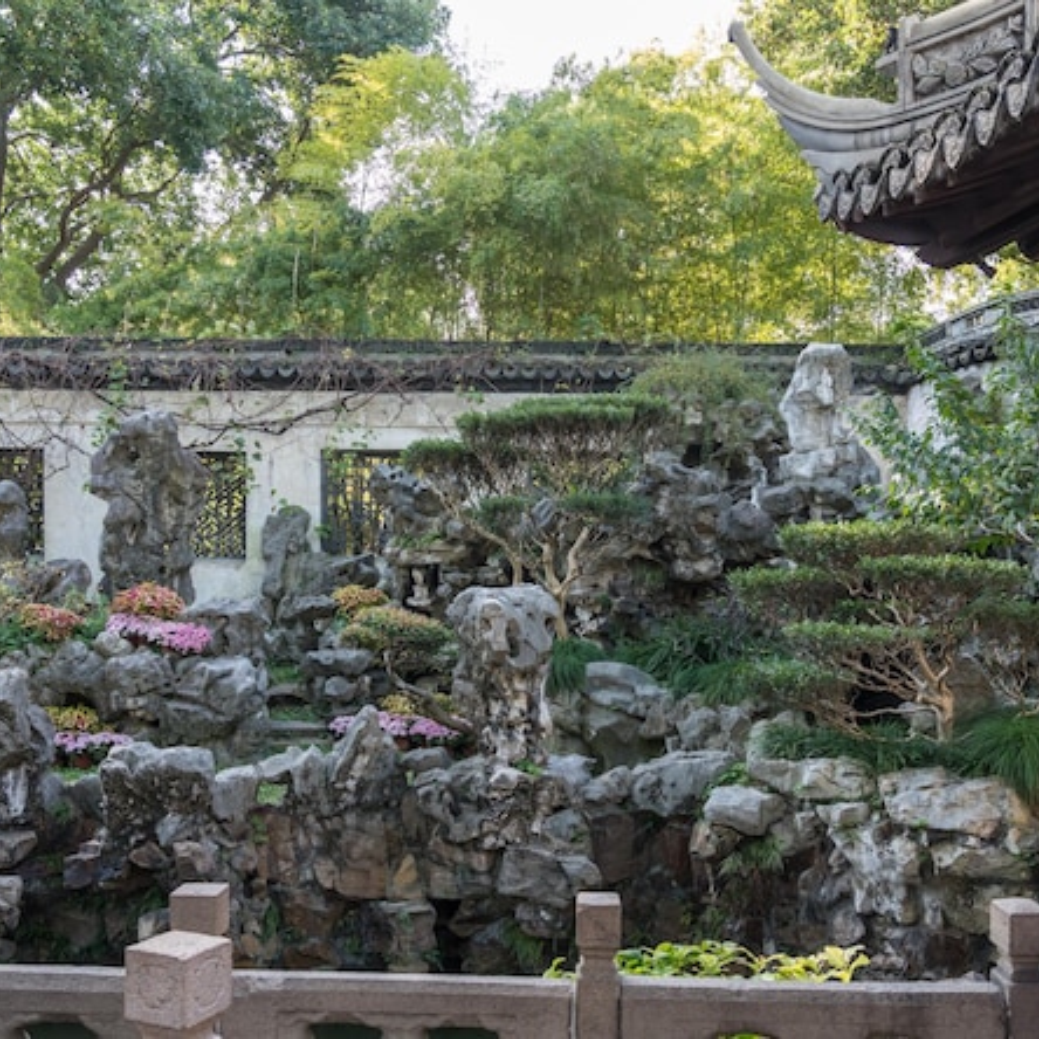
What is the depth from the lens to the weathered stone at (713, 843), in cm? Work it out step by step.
Edges: (690, 837), (744, 837)
Physical size across the view ≈ 33.1 cm
Size in pixels = 744 - 690 = 54 px
Focal length ≈ 1180 px
Distance from the camera = focal length · physical size / size in pixels = 1180 · 33.1 / 54 = 723.3 cm
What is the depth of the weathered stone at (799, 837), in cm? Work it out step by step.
Edges: (775, 846), (820, 821)
Physical size across the view ≈ 30.3 cm
Size in pixels = √((820 - 775)² + (846 - 821)²) = 51 px
Distance from the camera = focal length · physical size / size in pixels = 1180 · 30.3 / 51 = 701.1 cm
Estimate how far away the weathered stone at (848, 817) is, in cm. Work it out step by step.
Edges: (819, 819), (872, 810)
Physical size across the view ≈ 29.6 cm
Size in pixels = √((872 - 819)² + (819 - 810)²) = 54 px
Distance from the camera = focal length · physical size / size in pixels = 1180 · 29.6 / 54 = 646.8 cm
